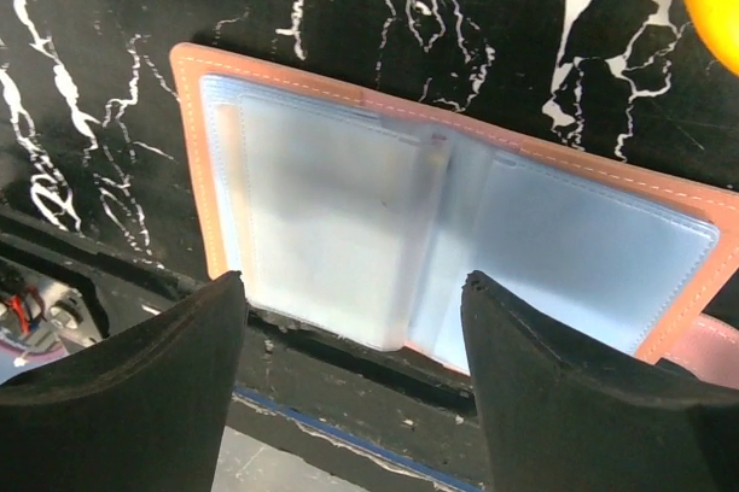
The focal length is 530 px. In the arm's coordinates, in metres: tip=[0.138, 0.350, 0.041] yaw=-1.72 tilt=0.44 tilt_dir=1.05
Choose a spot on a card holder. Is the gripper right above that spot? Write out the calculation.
Card holder: at (377, 204)
Spot straight below the gripper: (374, 243)
Offset right in the picture ≈ 0.001 m
Offset up in the picture ≈ 0.015 m
Picture right, in the arm's axes = (cos(yaw), sin(yaw)) = (cos(-1.72), sin(-1.72)) = (-0.149, -0.989)
Picture up, in the arm's axes = (-sin(yaw), cos(yaw)) = (0.989, -0.149)
Move = offset right × picture right + offset up × picture up = 0.001 × (-0.149, -0.989) + 0.015 × (0.989, -0.149) = (0.015, -0.003) m
Goal = tip + move = (0.138, 0.350) + (0.015, -0.003) = (0.153, 0.347) m
Distance to move = √(0.015² + (-0.003)²) = 0.015 m
Lined up (within 0.02 m)? 0.015 < 0.02, so yes
